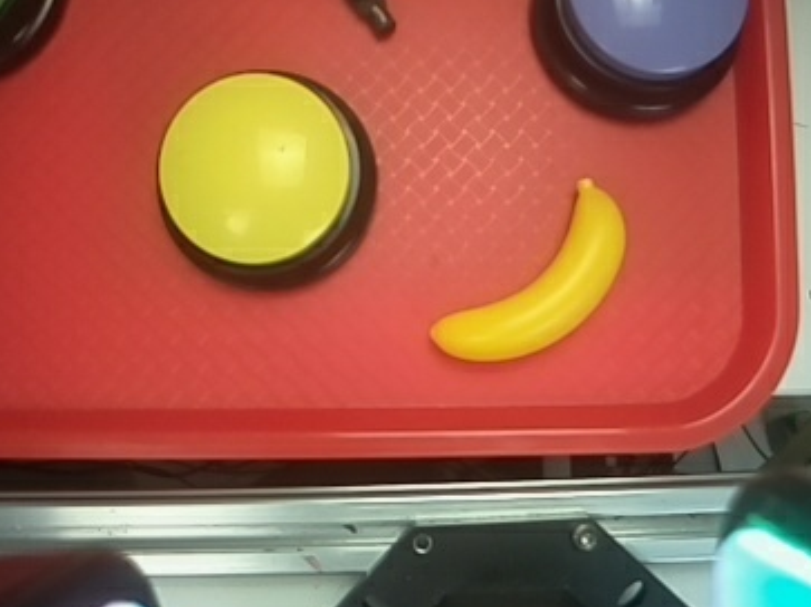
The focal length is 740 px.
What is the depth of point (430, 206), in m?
0.299
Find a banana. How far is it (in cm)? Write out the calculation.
Location: (530, 320)
Opposite edges: (470, 360), (620, 213)
Span in the image = √((620 − 470)² + (360 − 213)²) = 210 px
True span ≈ 8.1 cm
Distance = focal length × true span ÷ span in the image = 740 × 8.1 ÷ 210 = 28.5 cm
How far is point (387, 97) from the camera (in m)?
0.300
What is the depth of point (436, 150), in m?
0.300
